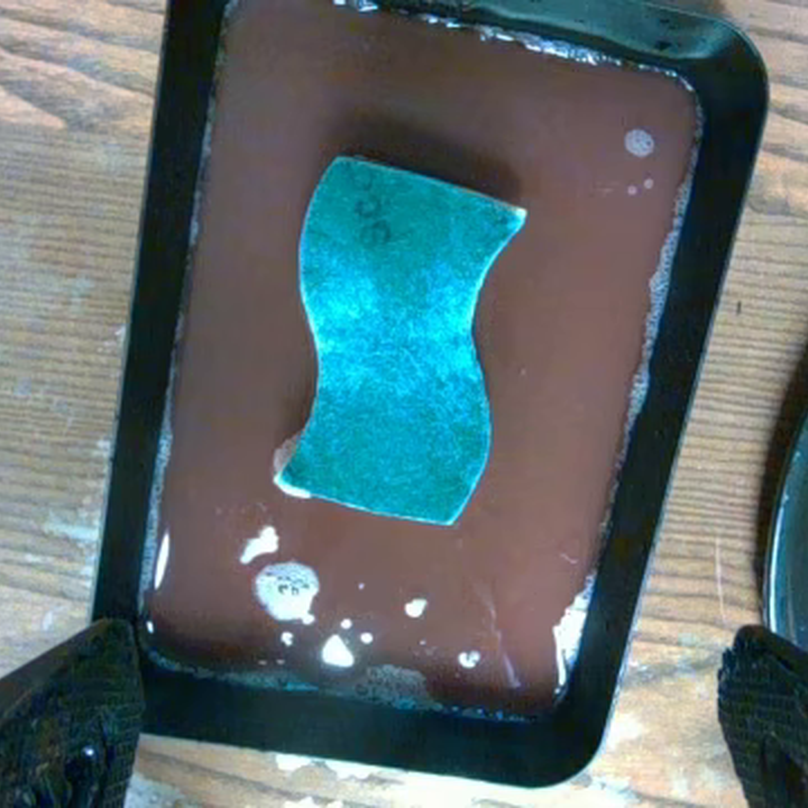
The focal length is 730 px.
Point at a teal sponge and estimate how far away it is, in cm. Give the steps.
Position in the image: (391, 337)
Endpoints: (370, 510), (420, 175)
Span in pixels = sqrt((420 - 370)^2 + (510 - 175)^2) = 339 px
Real span ≈ 11.5 cm
Depth = focal length * real span / span in pixels = 730 * 11.5 / 339 = 24.8 cm
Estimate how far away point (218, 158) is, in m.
0.251
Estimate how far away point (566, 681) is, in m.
0.292
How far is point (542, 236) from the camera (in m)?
0.264
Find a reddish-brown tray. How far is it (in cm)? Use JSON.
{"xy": [158, 337], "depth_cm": 24.8}
